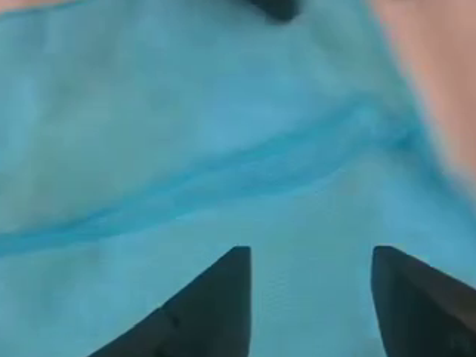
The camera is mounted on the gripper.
Query: left/right + up/down from the tool axis to the towel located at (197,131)
[A] 4.1cm to the right, 0.3cm up [B] 4.1cm to the left, 0.3cm up
Result: [B] 4.1cm to the left, 0.3cm up
Query: What's the depth of the towel in this frame?
[A] 13.3cm [B] 20.8cm
Result: [B] 20.8cm
